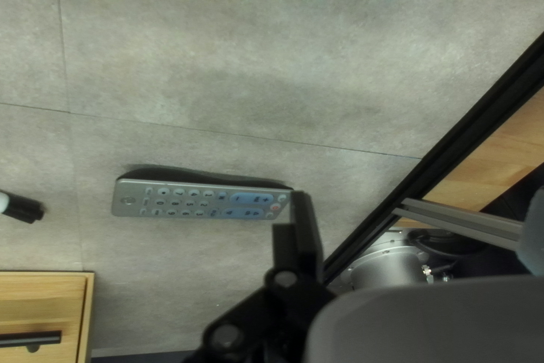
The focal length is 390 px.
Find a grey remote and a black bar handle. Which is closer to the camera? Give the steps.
Grey remote: pixel (194, 199), depth ≈ 32.1 cm
Black bar handle: pixel (31, 340), depth ≈ 36.0 cm
Compare the depths: 32.1 < 36.0
Closer to the camera: grey remote
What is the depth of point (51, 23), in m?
0.210
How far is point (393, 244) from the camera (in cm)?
51.8
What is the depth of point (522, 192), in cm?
43.6
